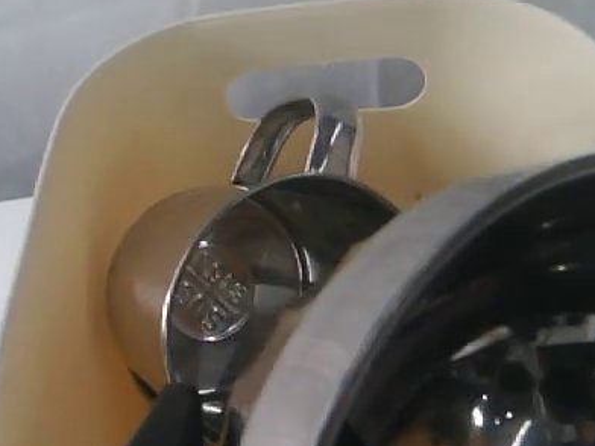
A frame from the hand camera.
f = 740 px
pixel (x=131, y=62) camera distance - 10 inches
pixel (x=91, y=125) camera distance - 10 inches
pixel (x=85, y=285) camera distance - 9 inches
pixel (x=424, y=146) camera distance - 12 inches
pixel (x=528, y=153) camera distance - 11 inches
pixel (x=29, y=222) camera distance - 8 inches
